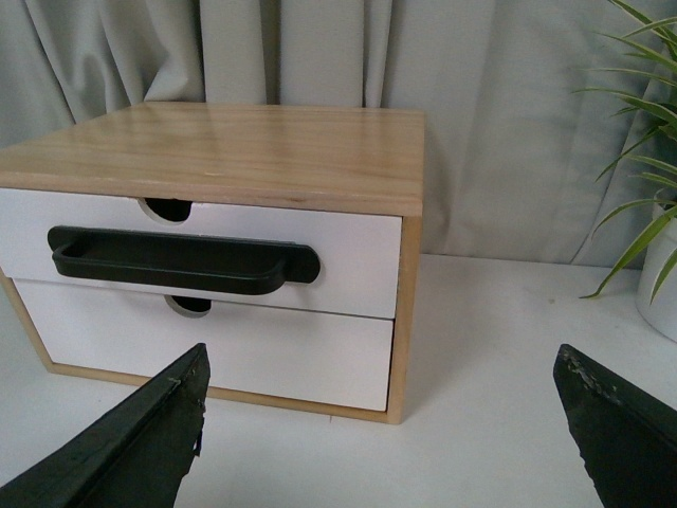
**Question:** Tell me whether the jaws would still fall short of the black handle once pushed 10 centimeters along their axis. Yes or no?
**Answer:** Yes.

**Question:** Tell me whether the jaws would still fall short of the drawer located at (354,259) once pushed 12 centimeters along their axis. Yes or no?
**Answer:** Yes.

**Question:** How far left/right must the TCP travel to sit in line with the black handle?
**Answer:** 11.6 centimeters to the left, roughly.

